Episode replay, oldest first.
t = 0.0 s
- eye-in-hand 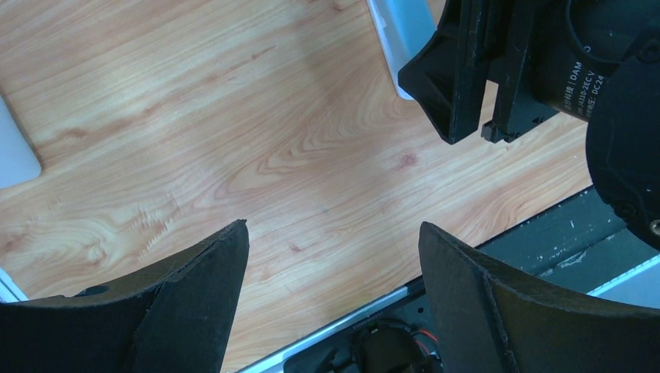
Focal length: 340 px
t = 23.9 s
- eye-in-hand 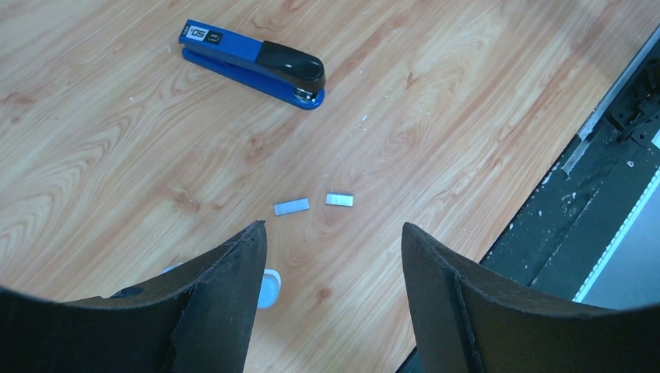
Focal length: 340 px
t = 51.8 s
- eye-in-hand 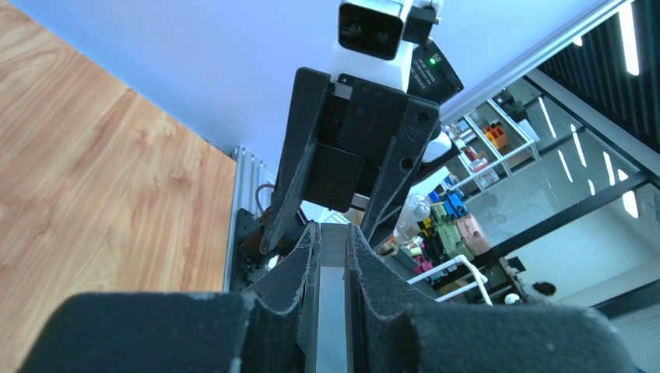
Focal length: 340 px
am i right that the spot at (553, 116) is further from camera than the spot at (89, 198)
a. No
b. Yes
b

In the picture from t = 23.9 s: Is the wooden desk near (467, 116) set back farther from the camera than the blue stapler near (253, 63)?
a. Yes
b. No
a

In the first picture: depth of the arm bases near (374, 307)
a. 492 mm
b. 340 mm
b

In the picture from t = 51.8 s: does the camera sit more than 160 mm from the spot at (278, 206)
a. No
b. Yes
b

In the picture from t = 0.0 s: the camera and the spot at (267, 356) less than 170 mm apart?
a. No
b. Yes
a

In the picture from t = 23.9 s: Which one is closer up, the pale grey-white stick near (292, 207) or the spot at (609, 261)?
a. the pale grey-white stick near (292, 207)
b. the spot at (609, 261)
a

